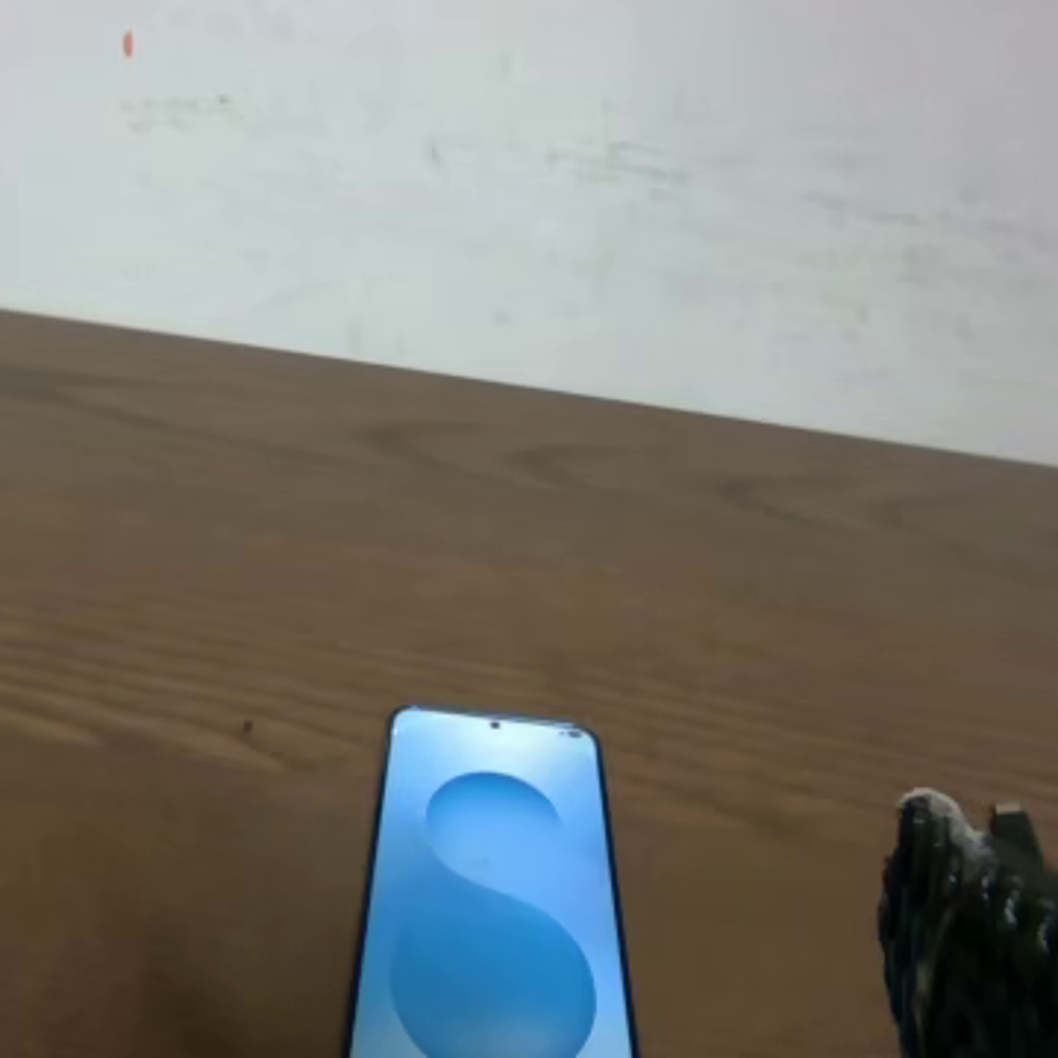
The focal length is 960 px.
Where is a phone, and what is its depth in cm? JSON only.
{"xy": [495, 953], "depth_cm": 26.2}
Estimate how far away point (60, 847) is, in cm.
28.2
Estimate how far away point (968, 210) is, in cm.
55.4
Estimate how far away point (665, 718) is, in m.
0.37
